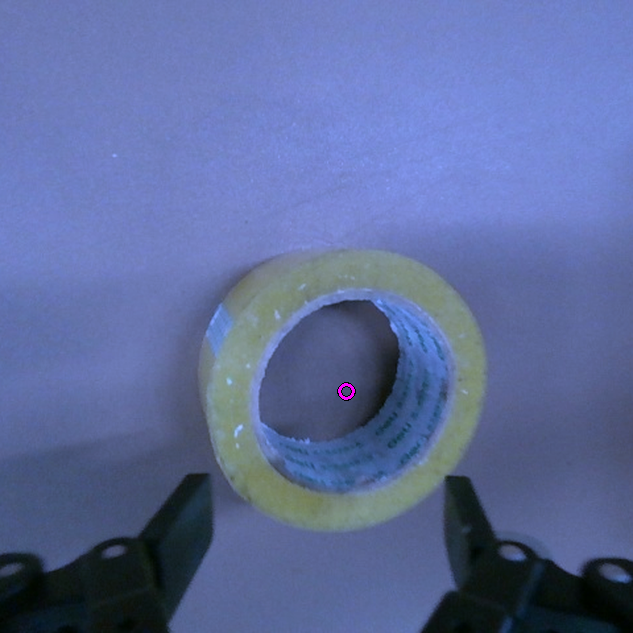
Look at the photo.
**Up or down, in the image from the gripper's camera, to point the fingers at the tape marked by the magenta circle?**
up

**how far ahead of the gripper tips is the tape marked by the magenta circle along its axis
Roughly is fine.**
about 0.07 m

